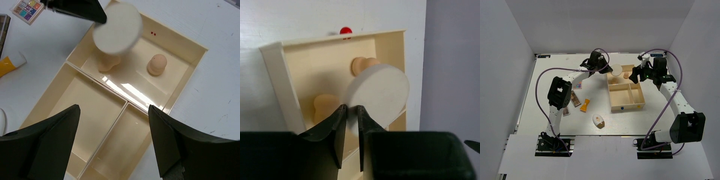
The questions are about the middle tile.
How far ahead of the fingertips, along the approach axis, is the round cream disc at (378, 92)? 0.018 meters
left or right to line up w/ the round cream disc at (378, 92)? Right
